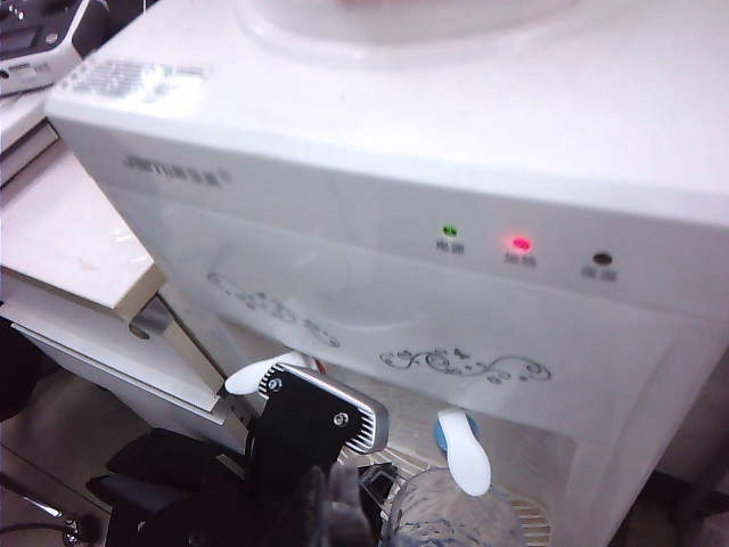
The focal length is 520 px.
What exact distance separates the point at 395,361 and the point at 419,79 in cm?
13.7

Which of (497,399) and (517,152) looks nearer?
(517,152)

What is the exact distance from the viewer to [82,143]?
0.806ft

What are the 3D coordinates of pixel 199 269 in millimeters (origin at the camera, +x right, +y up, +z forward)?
(-97, 1, 293)

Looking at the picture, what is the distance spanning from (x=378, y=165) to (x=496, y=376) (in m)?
0.115

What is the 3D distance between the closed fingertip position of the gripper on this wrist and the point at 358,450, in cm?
16.1

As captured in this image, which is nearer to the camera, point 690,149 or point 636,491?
point 690,149

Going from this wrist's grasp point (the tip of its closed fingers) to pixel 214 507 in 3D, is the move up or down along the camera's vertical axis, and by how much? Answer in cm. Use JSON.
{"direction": "down", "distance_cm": 5.0}

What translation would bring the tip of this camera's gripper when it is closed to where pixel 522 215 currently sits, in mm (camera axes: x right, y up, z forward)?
(55, 54, 61)

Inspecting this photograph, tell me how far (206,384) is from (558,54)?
19.92 inches

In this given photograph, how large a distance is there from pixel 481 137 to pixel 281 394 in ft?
0.570

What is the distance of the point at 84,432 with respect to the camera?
1250 mm

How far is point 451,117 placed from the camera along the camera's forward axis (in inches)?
6.75

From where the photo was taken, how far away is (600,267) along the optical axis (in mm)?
158

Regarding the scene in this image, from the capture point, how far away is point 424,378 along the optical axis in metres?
0.262

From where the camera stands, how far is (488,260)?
0.177 metres

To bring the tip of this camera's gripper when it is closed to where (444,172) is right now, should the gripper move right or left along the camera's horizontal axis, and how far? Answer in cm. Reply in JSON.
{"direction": "right", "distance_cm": 3.2}

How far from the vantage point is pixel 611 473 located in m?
0.258

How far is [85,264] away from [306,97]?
0.378 metres

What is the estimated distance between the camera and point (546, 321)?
0.188 metres

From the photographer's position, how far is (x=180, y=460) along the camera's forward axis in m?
0.718

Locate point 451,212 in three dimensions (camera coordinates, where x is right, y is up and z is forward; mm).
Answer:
(26, 19, 167)

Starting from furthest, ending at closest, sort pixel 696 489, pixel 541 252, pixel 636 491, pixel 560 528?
pixel 696 489, pixel 560 528, pixel 636 491, pixel 541 252

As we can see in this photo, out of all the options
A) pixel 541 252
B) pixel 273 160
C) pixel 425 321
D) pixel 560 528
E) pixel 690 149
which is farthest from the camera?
pixel 560 528

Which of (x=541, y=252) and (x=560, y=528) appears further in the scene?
(x=560, y=528)

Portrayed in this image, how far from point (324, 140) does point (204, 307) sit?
193 mm

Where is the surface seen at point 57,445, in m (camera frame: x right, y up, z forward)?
(-0.749, -0.414, 1.242)
